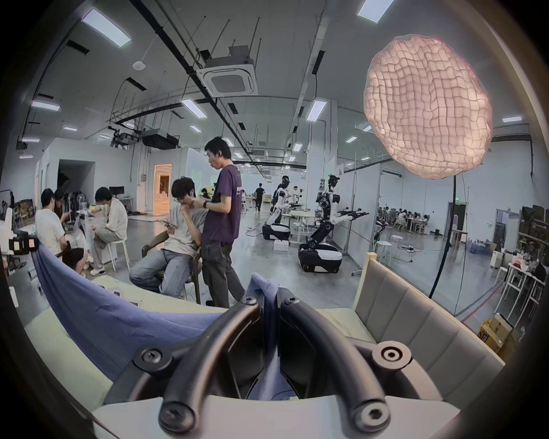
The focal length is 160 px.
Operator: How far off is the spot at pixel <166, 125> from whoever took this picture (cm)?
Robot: 520.4 centimetres
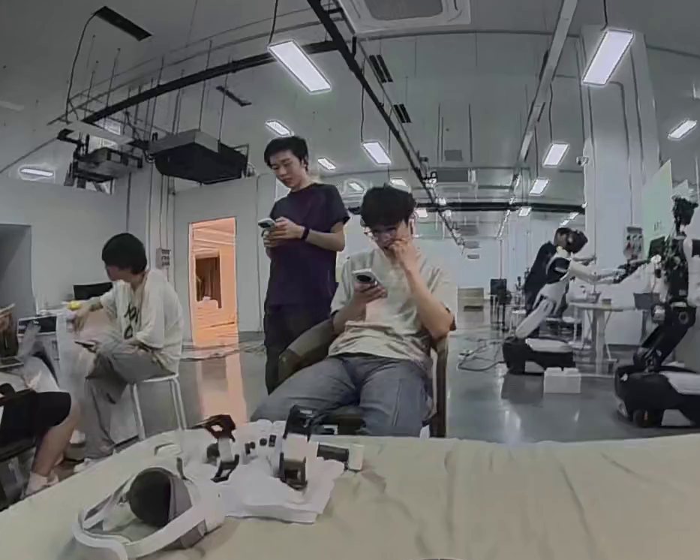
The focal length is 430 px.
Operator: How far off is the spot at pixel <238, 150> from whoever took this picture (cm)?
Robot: 753.0 centimetres
